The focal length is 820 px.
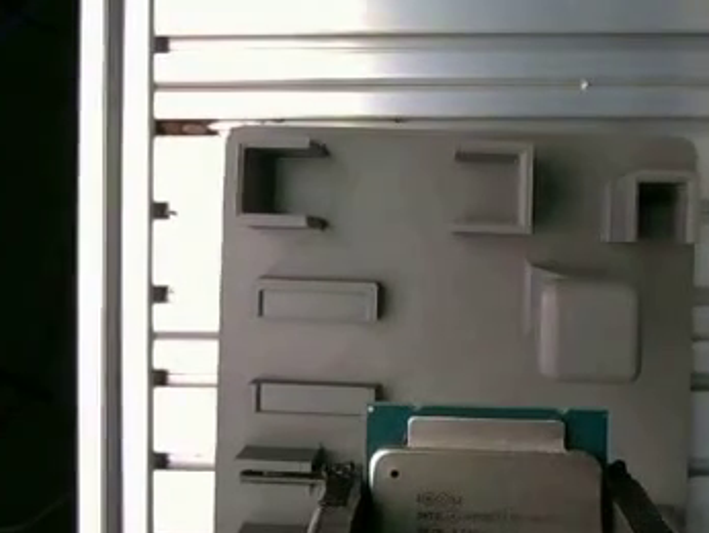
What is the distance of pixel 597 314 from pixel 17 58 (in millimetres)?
1215

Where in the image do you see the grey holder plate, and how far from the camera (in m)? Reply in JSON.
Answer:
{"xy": [451, 312], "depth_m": 0.373}

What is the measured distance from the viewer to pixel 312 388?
372mm

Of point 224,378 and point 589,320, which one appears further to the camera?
point 224,378

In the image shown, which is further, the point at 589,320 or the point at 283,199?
the point at 283,199

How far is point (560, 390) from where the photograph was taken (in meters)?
0.37

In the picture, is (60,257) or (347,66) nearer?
(347,66)

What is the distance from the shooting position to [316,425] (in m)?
0.38

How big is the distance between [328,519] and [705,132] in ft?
0.97

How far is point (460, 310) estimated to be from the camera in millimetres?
373

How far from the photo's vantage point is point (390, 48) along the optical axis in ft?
1.25

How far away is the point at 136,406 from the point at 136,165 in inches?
4.55

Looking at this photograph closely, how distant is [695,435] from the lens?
36.7 centimetres

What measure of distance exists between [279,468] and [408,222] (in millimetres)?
123

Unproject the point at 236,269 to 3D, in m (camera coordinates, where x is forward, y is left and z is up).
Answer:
(0.386, 0.054, -0.001)

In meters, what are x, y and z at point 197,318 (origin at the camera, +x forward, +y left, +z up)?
(0.397, 0.074, -0.025)

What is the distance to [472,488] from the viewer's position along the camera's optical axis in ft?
0.49

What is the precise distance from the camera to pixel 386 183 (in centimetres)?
37.5
